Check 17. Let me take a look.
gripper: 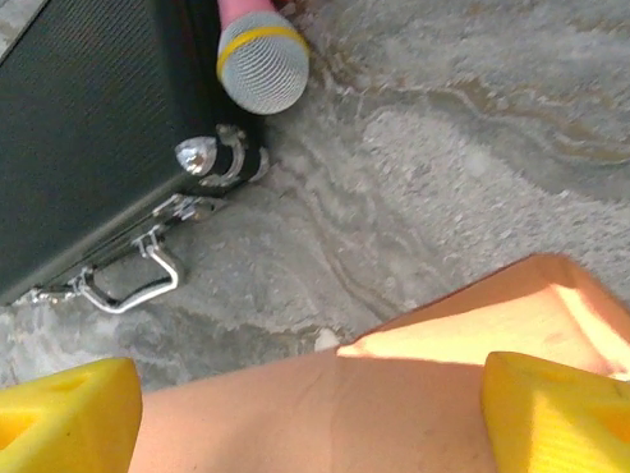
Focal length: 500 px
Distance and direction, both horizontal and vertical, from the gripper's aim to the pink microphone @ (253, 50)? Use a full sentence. In the wrist camera view, aligning the jaws with the pink microphone @ (253, 50) takes a move of 2.8 centimeters left and 2.7 centimeters up.
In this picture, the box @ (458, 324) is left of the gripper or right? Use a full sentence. For alignment with the box @ (458, 324), the direction of travel is right.
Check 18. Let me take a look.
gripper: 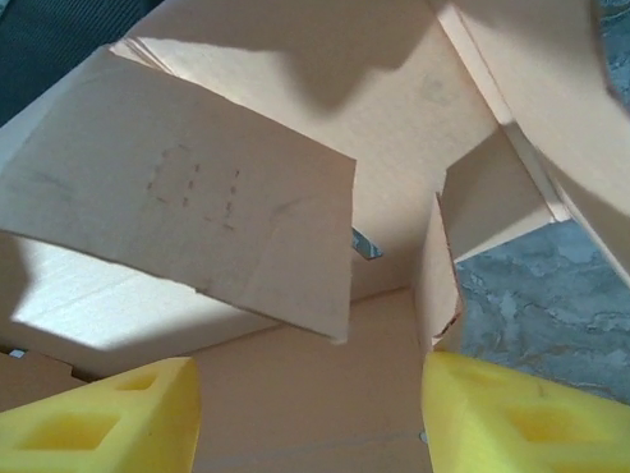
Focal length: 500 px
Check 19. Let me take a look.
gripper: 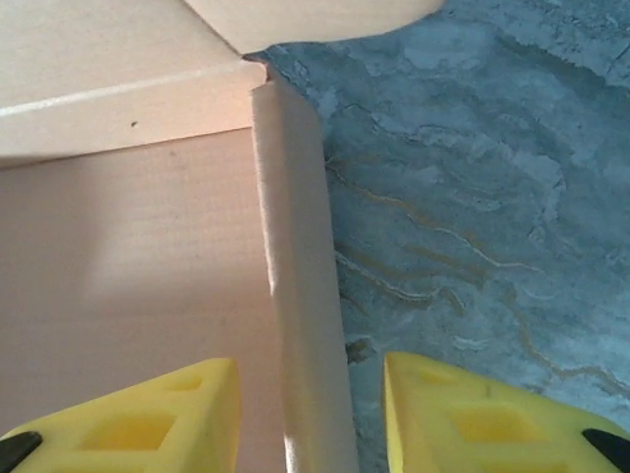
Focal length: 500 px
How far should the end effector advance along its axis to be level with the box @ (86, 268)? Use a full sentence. The remaining forward travel before the fingers are even with the box @ (86, 268) is 5.5 centimeters.
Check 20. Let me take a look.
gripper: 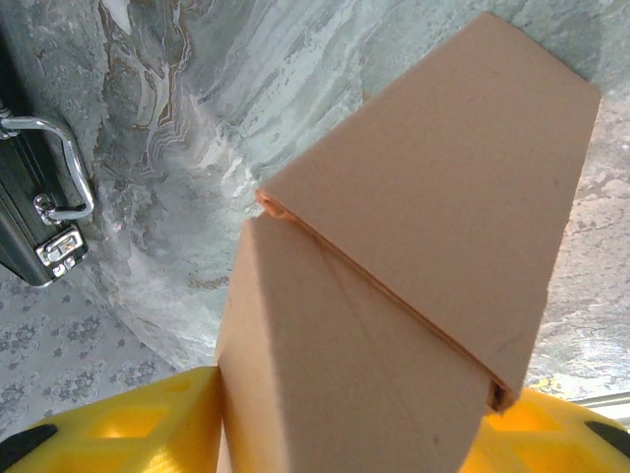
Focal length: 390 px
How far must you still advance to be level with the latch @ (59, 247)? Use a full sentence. For the fingertips to be even with the latch @ (59, 247), the arm must advance 25.0 centimeters.
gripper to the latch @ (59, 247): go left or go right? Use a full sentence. Relative to the end effector, the latch @ (59, 247) falls on the left.
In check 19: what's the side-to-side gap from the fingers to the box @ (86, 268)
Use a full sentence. Measured left/right from the fingertips, the box @ (86, 268) sits 6.6 centimeters left.
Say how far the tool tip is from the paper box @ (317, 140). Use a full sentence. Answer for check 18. From the fingertips, the distance to the paper box @ (317, 140) comes to 4.6 centimeters.
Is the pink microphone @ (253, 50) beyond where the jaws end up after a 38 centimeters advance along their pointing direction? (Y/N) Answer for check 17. N.
